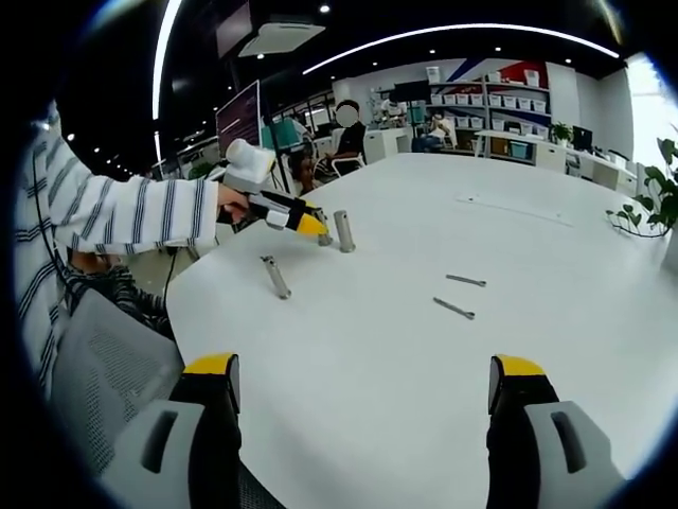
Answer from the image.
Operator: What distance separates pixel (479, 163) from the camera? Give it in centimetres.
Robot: 73.3 centimetres
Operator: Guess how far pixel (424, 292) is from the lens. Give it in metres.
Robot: 0.255 metres
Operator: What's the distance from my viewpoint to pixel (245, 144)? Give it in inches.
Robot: 10.1 inches
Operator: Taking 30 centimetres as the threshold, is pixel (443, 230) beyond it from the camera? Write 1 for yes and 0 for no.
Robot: 1
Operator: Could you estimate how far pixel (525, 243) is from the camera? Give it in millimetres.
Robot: 287 millimetres
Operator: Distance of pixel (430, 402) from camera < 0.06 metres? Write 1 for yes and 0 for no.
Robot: 0
